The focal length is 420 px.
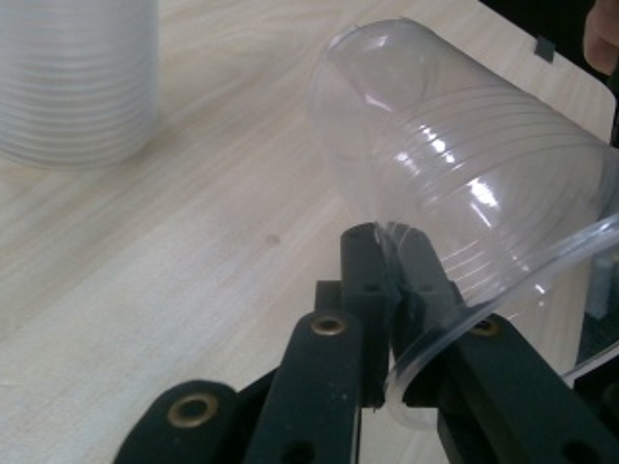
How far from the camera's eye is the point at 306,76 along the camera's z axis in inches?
10.31

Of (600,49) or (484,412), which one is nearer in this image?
(484,412)

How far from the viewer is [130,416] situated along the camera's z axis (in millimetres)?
134

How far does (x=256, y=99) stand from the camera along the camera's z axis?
235mm

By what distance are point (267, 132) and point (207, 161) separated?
0.129 ft

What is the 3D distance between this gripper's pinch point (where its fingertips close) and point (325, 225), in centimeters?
8.8

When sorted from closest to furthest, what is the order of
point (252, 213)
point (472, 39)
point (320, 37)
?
point (252, 213) < point (320, 37) < point (472, 39)

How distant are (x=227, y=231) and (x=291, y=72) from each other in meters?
0.126

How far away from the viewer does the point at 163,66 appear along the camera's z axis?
0.746 ft

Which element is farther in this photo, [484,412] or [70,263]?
[70,263]

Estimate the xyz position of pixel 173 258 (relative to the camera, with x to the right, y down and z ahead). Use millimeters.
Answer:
(-53, 10, 168)

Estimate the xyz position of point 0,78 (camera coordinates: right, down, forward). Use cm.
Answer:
(-10.0, -5.0, 14.3)

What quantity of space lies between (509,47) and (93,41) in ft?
1.237

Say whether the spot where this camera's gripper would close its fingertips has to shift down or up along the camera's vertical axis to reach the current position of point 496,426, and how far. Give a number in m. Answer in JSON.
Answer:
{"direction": "down", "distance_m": 0.017}

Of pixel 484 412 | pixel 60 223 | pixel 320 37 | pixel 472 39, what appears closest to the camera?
pixel 484 412

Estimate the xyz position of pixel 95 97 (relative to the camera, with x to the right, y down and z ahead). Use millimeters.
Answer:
(-77, -48, 156)

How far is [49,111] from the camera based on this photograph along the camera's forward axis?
0.507 ft

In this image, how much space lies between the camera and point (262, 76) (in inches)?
9.76

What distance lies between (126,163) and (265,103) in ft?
0.276

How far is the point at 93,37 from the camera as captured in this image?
139 mm

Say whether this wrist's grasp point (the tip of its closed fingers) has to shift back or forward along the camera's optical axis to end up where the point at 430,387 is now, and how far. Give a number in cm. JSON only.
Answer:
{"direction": "back", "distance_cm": 3.8}

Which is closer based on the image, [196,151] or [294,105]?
[196,151]

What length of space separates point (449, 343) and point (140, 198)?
148 mm

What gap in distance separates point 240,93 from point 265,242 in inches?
3.78

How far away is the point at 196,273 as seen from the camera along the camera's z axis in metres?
0.167

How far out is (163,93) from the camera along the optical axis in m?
0.216

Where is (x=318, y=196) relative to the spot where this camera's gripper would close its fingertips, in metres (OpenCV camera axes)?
(-0.013, -0.025, 0.095)
